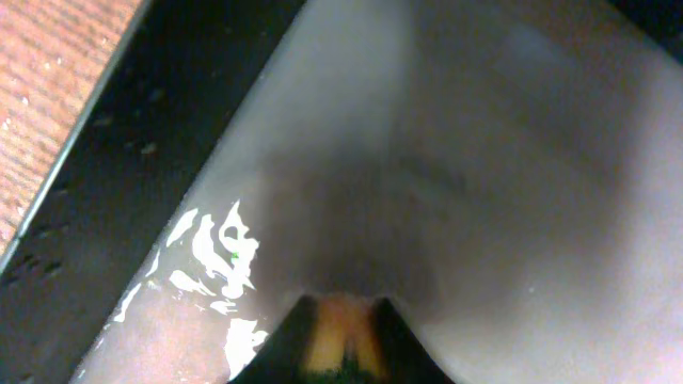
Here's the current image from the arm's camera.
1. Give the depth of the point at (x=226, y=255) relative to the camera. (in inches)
I'd say 3.8 in.
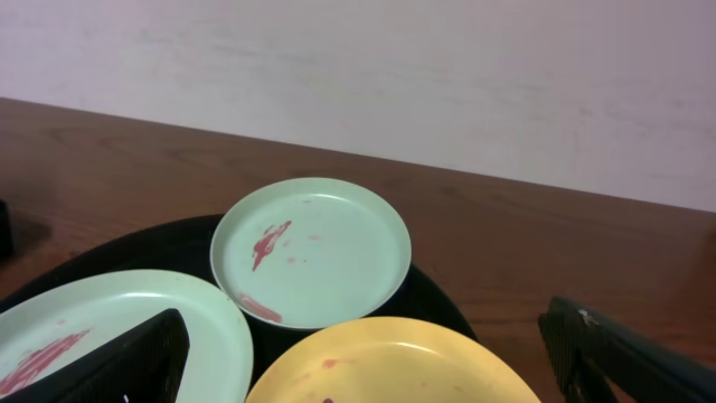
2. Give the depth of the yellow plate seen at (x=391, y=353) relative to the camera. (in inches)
I'd say 10.5 in.
